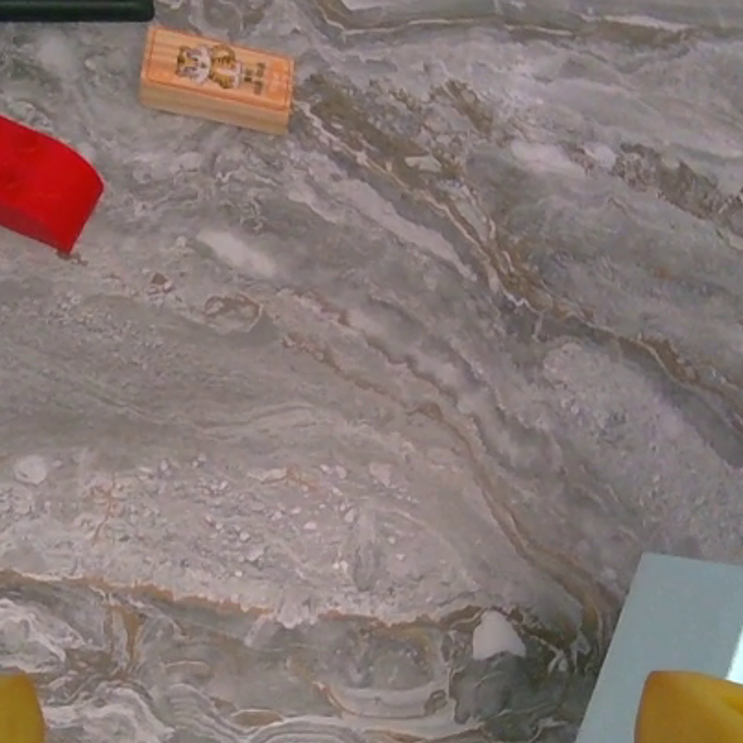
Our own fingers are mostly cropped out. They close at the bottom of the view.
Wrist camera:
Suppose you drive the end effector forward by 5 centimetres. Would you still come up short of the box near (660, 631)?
Yes.

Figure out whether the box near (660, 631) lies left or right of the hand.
Right.

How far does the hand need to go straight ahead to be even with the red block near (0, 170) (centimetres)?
20.0 centimetres.

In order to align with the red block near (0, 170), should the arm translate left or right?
Left.

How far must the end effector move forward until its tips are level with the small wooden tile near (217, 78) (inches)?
10.0 inches.

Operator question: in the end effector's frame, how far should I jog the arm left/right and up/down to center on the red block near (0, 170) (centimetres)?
11.8 centimetres to the left; 4.9 centimetres up.

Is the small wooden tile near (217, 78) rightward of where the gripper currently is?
No.

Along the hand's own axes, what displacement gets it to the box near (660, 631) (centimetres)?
9.3 centimetres to the right; 6.5 centimetres down; 9.5 centimetres forward.

